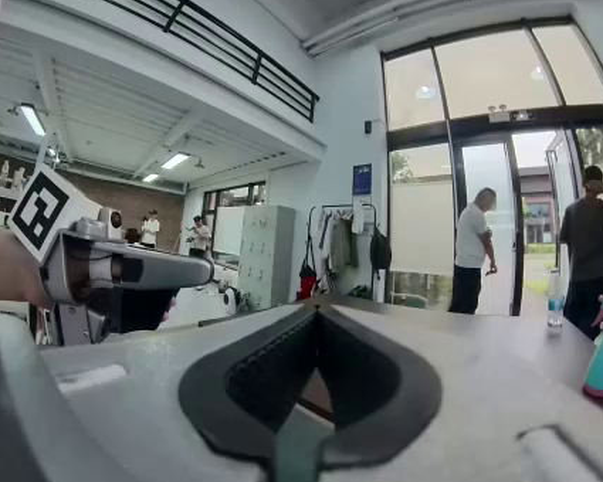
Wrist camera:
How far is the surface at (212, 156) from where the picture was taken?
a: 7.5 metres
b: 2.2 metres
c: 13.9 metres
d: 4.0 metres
d
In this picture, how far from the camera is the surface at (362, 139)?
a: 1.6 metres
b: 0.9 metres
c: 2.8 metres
c
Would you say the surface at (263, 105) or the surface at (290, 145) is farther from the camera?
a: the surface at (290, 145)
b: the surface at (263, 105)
a
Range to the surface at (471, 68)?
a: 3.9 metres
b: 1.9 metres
b
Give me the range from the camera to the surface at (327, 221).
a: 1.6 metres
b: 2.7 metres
b
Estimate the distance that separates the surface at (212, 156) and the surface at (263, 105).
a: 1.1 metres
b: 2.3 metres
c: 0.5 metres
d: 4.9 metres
b
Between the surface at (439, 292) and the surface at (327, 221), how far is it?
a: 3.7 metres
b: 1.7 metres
b
